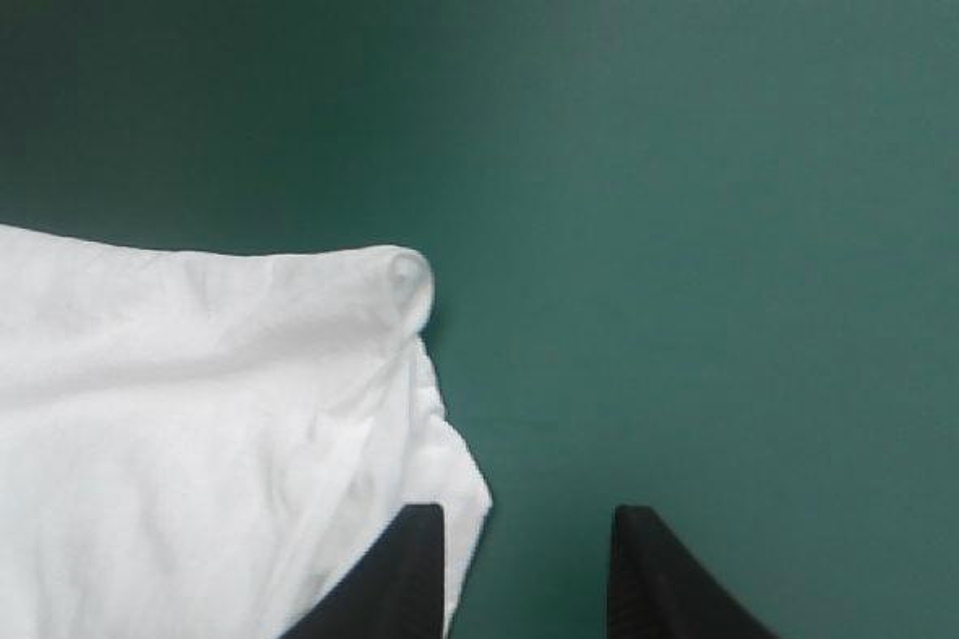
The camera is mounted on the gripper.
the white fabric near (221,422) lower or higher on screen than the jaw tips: higher
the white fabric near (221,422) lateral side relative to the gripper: left
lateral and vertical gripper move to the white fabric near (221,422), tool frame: 0.111m left; 0.057m down
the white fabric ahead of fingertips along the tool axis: 0.166m
